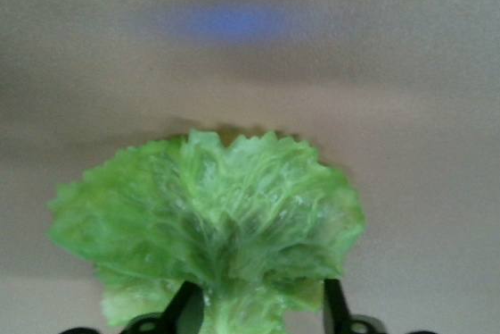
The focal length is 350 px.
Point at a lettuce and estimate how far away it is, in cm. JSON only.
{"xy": [248, 220], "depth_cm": 12.2}
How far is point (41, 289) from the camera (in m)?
0.163
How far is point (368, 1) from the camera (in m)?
0.097
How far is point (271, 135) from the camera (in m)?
0.118
